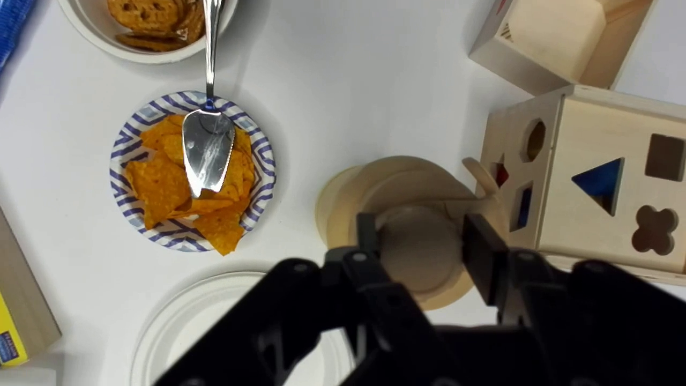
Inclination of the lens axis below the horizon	84°
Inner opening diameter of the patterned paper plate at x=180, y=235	137 millimetres
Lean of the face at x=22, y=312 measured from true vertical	9°
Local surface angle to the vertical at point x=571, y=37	89°
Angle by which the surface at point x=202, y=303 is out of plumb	66°
